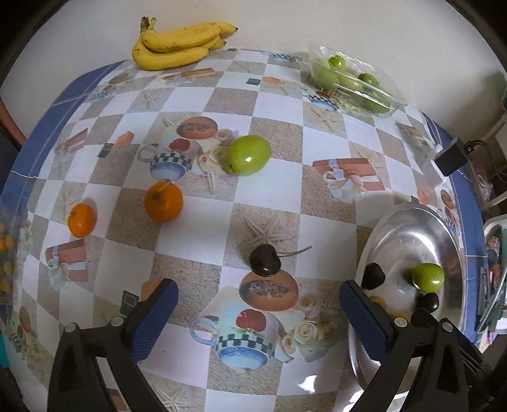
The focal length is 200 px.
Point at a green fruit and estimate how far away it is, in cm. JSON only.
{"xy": [249, 153], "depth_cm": 17.0}
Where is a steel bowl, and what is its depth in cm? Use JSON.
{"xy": [411, 236], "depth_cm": 19.4}
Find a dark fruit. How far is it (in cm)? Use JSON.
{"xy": [374, 276], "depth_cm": 15.6}
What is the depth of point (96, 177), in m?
0.18
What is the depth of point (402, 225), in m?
0.19
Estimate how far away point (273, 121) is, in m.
0.23
